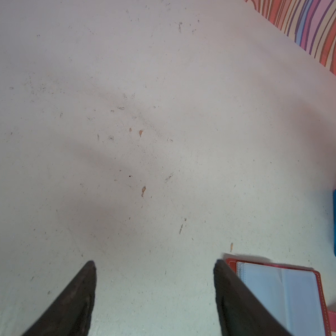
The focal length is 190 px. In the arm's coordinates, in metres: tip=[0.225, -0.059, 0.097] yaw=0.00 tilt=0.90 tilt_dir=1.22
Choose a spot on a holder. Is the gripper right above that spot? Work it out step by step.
Holder: at (293, 293)
Spot straight below the gripper: (115, 259)
Offset right in the image ≈ 0.215 m
Offset up in the image ≈ -0.042 m
Image right, in the arm's axes = (cos(yaw), sin(yaw)) = (cos(0.00), sin(0.00)) = (1.000, 0.000)
Image up, in the arm's axes = (-sin(yaw), cos(yaw)) = (0.000, 1.000)
Move = offset right × image right + offset up × image up = 0.215 × (1.000, 0.000) + (-0.042) × (0.000, 1.000) = (0.215, -0.042) m
Goal = tip + move = (0.225, -0.059) + (0.215, -0.042) = (0.440, -0.101) m
Distance to move = √(0.215² + (-0.042)²) = 0.219 m
Lined up (within 0.02 m)? 0.219 ≥ 0.02, so no
